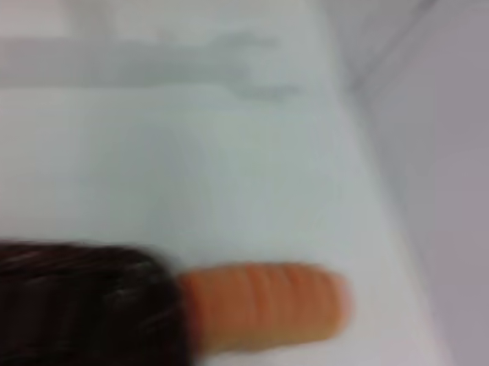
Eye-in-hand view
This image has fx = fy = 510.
Camera distance of the bread at column 268, row 303?
[A] 22.2 centimeters
[B] 35.1 centimeters
Answer:
[B] 35.1 centimeters
Not the length, the width: how wide is the bread at column 268, row 303?
[A] 0.8 centimeters
[B] 1.6 centimeters
[C] 3.1 centimeters
[D] 5.9 centimeters
Answer:
[D] 5.9 centimeters
